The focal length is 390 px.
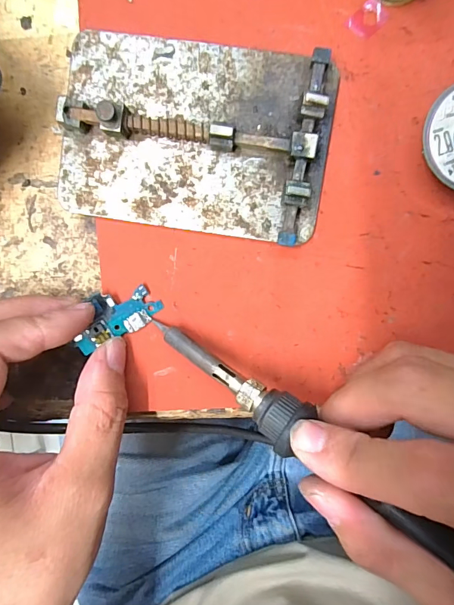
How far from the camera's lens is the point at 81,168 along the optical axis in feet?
0.59

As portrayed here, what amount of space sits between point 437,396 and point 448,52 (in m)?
0.14

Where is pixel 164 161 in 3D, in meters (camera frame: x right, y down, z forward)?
(-0.028, -0.063, 0.177)

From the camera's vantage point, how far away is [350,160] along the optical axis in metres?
0.18

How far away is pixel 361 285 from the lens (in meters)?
0.18

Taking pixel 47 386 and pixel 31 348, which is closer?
pixel 31 348

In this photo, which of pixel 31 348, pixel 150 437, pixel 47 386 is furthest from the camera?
pixel 150 437

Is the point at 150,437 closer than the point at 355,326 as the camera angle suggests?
No

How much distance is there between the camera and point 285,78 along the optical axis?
170 millimetres

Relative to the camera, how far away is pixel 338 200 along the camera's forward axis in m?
0.18

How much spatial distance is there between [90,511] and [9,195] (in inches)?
5.83

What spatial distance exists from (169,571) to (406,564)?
253 millimetres

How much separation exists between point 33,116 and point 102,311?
0.322ft

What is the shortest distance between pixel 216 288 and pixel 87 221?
0.07 m

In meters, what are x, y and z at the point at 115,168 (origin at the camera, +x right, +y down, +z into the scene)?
(-0.050, -0.060, 0.178)

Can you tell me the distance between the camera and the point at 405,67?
17.0 cm

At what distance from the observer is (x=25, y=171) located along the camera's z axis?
0.622ft

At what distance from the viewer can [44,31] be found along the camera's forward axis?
18.3 cm

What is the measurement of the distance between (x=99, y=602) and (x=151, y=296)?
0.996 feet

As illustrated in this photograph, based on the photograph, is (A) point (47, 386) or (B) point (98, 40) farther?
(A) point (47, 386)

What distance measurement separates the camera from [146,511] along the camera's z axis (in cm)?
31.3

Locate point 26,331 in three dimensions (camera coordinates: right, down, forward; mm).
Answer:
(-77, 11, 151)

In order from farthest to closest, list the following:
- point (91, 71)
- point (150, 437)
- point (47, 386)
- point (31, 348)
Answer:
point (150, 437), point (47, 386), point (91, 71), point (31, 348)
